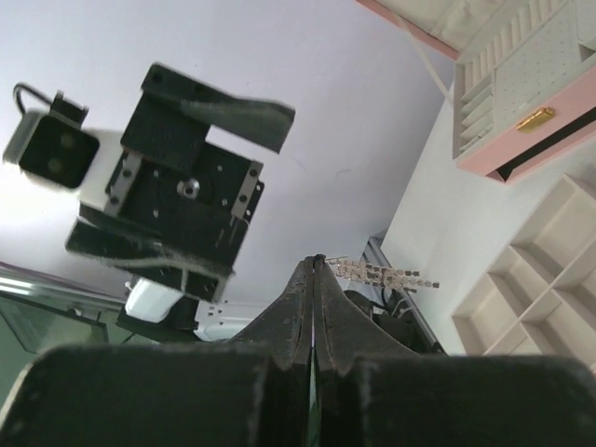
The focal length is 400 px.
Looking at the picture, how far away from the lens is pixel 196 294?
0.887 feet

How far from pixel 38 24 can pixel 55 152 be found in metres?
0.573

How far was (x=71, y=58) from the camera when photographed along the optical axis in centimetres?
70.7

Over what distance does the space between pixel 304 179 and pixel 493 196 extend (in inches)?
15.80

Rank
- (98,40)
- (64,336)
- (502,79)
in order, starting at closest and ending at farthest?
(502,79), (98,40), (64,336)

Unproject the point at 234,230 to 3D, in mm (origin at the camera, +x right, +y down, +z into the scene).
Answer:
(-44, 5, 285)

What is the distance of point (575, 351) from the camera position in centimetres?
34.6

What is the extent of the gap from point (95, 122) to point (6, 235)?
11.96 inches

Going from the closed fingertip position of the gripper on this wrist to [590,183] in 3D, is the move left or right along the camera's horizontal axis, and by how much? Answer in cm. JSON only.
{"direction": "right", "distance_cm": 28.6}

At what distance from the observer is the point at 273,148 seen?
271 mm

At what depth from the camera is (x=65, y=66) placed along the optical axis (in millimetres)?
712

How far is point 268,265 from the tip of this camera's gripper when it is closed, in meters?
0.764

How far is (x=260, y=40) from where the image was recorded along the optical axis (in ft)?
2.368

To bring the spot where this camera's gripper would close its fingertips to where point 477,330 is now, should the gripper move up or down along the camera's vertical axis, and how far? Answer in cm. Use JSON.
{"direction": "down", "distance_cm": 11.3}

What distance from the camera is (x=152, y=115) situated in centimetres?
27.3

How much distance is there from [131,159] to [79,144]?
0.036 meters

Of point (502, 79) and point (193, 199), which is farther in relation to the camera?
point (502, 79)

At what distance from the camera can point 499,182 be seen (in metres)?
0.520

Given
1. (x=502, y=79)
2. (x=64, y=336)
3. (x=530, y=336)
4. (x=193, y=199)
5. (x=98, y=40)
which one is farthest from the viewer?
(x=64, y=336)

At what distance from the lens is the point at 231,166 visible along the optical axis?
0.292 m

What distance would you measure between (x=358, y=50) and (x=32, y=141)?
0.623 meters

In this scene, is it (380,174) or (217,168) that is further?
(380,174)

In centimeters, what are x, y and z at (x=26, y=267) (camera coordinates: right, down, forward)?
(-56.2, 9.2, 85.5)

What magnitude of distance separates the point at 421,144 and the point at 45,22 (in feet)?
2.341

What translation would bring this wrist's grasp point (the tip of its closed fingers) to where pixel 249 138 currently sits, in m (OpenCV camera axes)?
(-0.038, -0.074, 0.121)

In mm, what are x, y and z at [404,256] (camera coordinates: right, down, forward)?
(195, 60, 722)

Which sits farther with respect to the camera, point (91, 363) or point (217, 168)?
point (217, 168)
